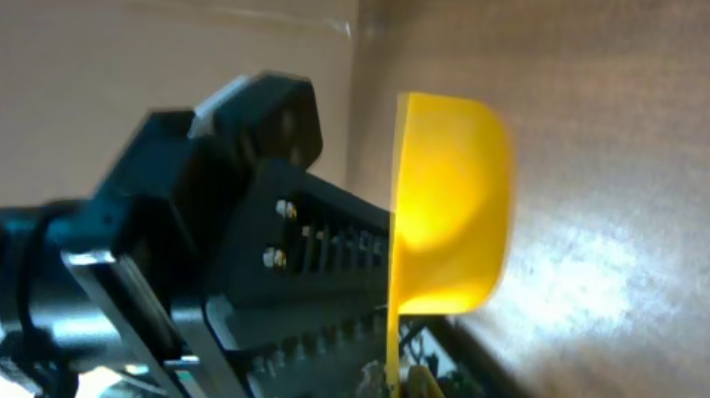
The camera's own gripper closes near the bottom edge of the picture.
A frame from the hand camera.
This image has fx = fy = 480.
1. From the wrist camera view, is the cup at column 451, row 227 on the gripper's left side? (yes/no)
no
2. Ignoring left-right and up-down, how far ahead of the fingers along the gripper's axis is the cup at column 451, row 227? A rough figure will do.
About 2cm.
